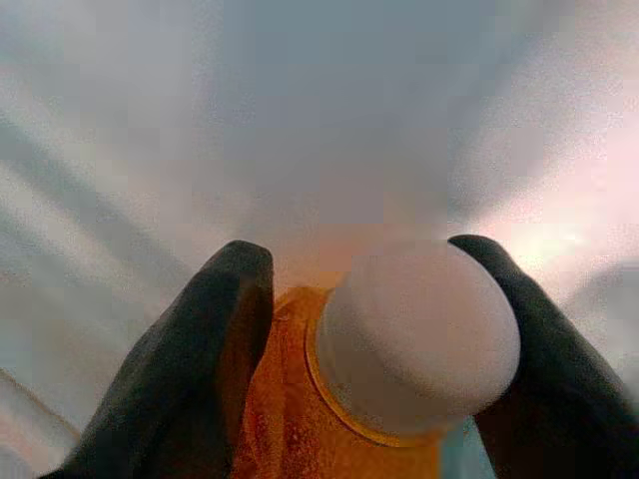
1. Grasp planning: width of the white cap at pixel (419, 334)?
Approx. 0.032 m
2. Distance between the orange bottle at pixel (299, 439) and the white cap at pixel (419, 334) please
Approx. 0.032 m
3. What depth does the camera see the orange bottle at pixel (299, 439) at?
Approx. 0.074 m
